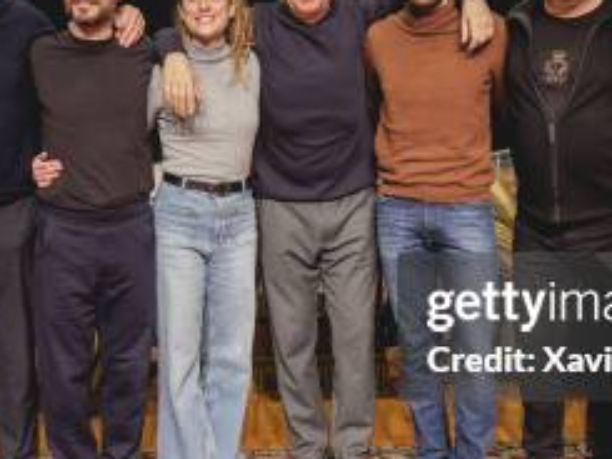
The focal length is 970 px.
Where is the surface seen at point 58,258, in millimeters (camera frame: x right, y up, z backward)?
(-687, -78, -2669)

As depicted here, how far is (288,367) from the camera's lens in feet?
9.71

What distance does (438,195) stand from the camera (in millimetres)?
2707

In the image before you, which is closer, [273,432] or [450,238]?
[450,238]

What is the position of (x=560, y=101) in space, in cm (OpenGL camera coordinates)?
(68, 35, -261)

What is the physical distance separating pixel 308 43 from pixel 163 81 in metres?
0.43

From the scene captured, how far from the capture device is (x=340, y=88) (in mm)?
2728

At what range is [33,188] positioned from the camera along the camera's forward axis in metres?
2.73

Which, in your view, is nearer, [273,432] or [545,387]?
[545,387]

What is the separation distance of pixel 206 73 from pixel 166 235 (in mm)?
475

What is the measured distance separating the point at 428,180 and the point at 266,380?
179 cm

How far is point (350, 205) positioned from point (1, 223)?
3.24 ft

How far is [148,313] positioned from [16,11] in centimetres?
94

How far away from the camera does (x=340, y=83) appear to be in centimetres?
273

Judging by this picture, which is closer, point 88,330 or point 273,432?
point 88,330

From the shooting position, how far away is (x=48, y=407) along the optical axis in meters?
2.79

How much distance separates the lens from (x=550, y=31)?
2640mm

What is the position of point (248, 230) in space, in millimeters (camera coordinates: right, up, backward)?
(-168, -1, -2804)

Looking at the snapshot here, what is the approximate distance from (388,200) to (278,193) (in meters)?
0.32

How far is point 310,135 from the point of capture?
2745 millimetres

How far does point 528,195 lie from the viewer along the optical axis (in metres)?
2.72
